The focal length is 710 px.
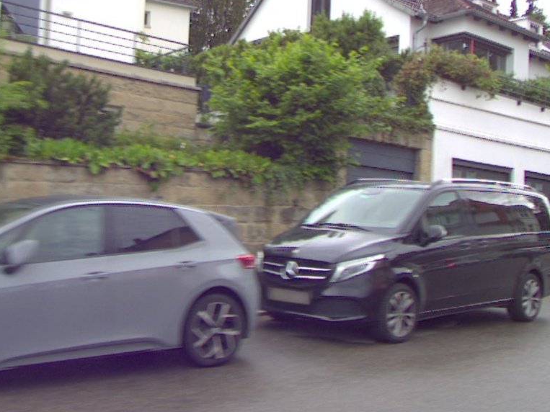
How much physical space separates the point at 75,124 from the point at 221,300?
5.70 metres

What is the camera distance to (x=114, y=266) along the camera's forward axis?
6023 millimetres

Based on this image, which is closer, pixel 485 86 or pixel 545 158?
pixel 485 86

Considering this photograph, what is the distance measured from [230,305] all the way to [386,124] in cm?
873

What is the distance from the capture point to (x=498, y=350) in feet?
26.7

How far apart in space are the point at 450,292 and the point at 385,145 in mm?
7390

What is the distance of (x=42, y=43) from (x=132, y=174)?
4492mm

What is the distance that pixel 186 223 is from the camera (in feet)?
21.9

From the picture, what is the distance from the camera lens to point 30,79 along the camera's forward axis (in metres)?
10.5

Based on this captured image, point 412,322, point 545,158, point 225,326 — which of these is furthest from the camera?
point 545,158

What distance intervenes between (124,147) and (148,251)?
548 centimetres

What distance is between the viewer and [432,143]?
56.5 ft

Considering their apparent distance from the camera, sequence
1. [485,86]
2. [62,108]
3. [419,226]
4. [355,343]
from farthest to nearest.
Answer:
1. [485,86]
2. [62,108]
3. [419,226]
4. [355,343]

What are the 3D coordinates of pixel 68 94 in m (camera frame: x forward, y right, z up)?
(11.47, -3.45, 1.80)

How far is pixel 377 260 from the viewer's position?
8.36 meters

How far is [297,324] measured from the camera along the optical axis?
8997 millimetres

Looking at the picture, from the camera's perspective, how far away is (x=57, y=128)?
445 inches

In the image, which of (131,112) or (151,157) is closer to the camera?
(151,157)

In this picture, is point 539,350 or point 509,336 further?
point 509,336

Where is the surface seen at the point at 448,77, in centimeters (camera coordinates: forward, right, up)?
(1821, 406, 298)

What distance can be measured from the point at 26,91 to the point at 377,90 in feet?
27.8

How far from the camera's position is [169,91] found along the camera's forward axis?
1601 centimetres

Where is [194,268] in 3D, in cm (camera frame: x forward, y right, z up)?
(663, -76, -56)
